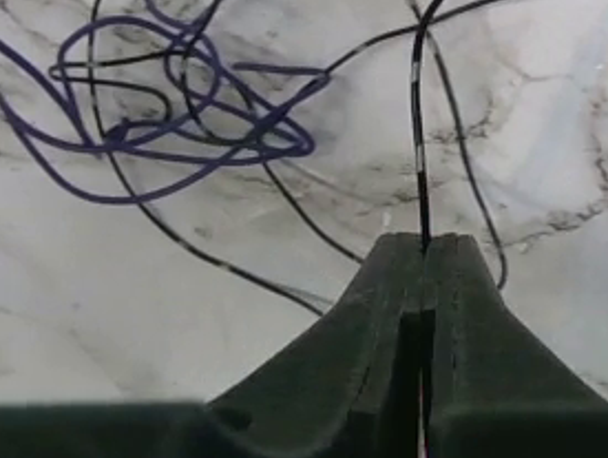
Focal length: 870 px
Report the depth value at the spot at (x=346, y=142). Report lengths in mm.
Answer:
227 millimetres
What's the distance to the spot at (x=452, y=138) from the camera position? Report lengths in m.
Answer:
0.22 metres
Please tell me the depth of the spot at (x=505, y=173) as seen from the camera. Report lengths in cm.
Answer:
21 centimetres
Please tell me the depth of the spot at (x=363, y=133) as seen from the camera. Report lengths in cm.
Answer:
23 centimetres
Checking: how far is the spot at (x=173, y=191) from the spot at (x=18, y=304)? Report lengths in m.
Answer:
0.06 metres
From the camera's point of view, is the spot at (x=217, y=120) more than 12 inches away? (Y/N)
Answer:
N
